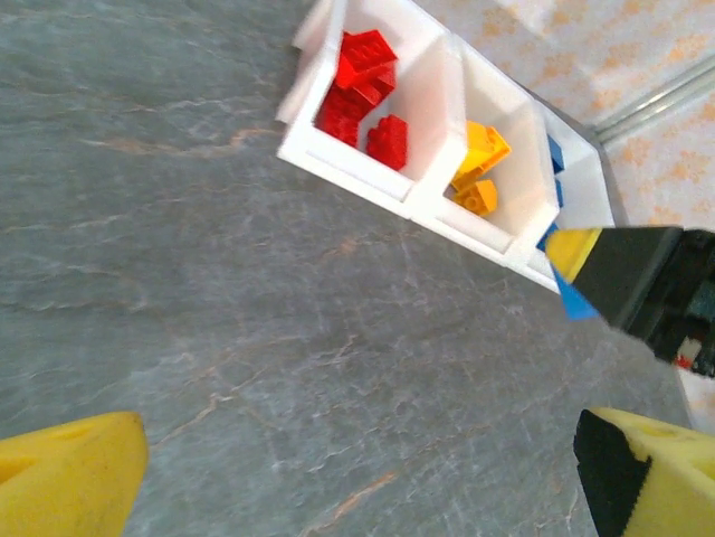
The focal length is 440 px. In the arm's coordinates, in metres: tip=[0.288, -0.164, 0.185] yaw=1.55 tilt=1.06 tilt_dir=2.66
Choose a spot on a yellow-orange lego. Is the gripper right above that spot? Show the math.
Yellow-orange lego: at (477, 198)
Where the gripper would land: (151, 460)
Gap right in the image ≈ 0.248 m
Gap up in the image ≈ 0.235 m
Image right, in the arm's axes = (cos(yaw), sin(yaw)) = (cos(1.55), sin(1.55)) = (0.021, 1.000)
Image up, in the arm's axes = (-sin(yaw), cos(yaw)) = (-1.000, 0.021)
Move = gap right × image right + gap up × image up = 0.248 × (0.021, 1.000) + 0.235 × (-1.000, 0.021) = (-0.230, 0.253) m
Goal = tip + move = (0.288, -0.164) + (-0.230, 0.253) = (0.058, 0.089) m
Distance to move = √((-0.230)² + 0.253²) = 0.342 m
Lined up (within 0.02 m)? 0.342 ≥ 0.02, so no
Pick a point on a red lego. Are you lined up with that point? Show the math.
Red lego: at (388, 137)
Where the gripper would land: (151, 460)
Gap right in the image ≈ 0.134 m
Gap up in the image ≈ 0.250 m
Image right, in the arm's axes = (cos(yaw), sin(yaw)) = (cos(1.55), sin(1.55)) = (0.021, 1.000)
Image up, in the arm's axes = (-sin(yaw), cos(yaw)) = (-1.000, 0.021)
Move = gap right × image right + gap up × image up = 0.134 × (0.021, 1.000) + 0.250 × (-1.000, 0.021) = (-0.247, 0.139) m
Goal = tip + move = (0.288, -0.164) + (-0.247, 0.139) = (0.041, -0.025) m
Distance to move = √((-0.247)² + 0.139²) = 0.283 m
Lined up (within 0.02 m)? 0.283 ≥ 0.02, so no
